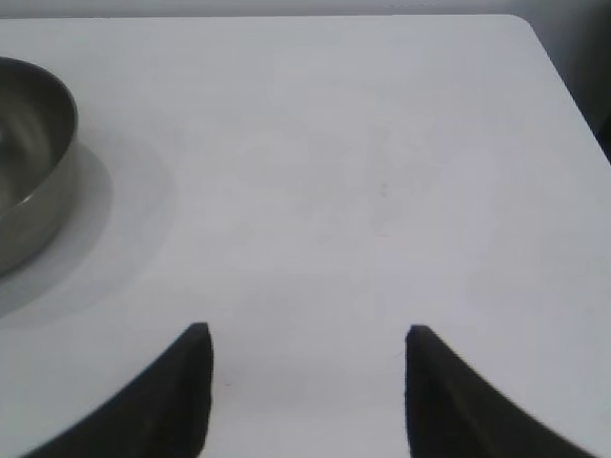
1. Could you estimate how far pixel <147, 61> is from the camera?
23.3 inches.
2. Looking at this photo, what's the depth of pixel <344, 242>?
16.5 inches.
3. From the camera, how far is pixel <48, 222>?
15.2 inches.
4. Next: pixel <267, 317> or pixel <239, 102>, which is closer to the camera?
Pixel <267, 317>.
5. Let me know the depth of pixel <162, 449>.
3.3 inches.
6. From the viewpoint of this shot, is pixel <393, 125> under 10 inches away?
No.
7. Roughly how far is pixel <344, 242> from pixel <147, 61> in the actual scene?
13.0 inches.
